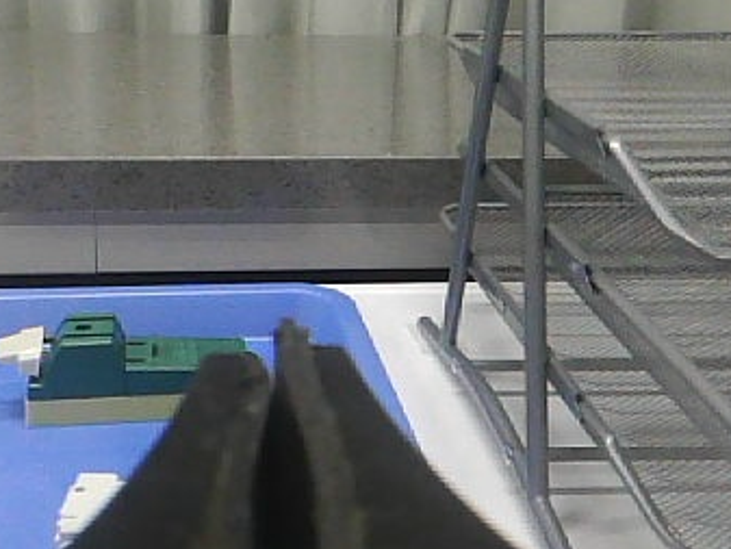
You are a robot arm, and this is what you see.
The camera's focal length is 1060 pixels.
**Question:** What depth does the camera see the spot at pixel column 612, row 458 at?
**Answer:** 446 millimeters.

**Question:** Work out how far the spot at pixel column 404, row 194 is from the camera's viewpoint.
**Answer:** 761 millimeters.

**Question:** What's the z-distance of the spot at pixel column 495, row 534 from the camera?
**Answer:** 82 millimeters.

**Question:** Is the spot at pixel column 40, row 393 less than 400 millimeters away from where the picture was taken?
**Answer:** No.

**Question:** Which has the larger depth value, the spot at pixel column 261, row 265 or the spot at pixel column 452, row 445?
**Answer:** The spot at pixel column 261, row 265.

